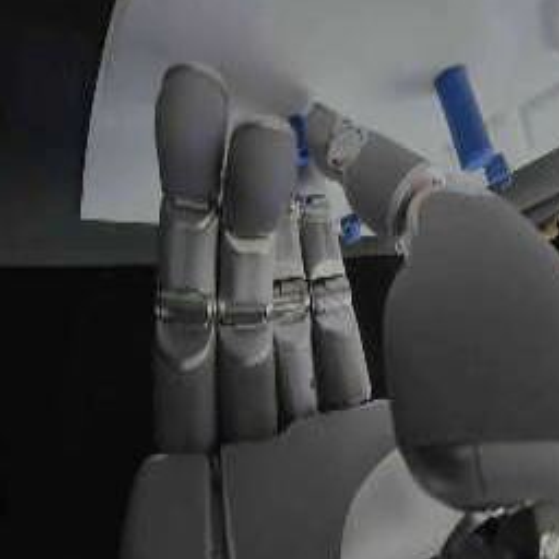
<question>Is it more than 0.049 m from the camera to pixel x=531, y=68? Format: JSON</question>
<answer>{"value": true}</answer>
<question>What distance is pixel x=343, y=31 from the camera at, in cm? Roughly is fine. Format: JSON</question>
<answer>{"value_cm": 9}</answer>
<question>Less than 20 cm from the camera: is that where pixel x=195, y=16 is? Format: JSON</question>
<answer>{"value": true}</answer>
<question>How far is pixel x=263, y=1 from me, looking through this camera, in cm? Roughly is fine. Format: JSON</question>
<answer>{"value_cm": 8}</answer>
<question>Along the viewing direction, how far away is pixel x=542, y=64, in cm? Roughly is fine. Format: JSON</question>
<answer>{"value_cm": 10}</answer>
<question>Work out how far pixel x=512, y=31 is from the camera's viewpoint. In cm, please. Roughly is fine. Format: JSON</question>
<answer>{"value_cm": 9}</answer>
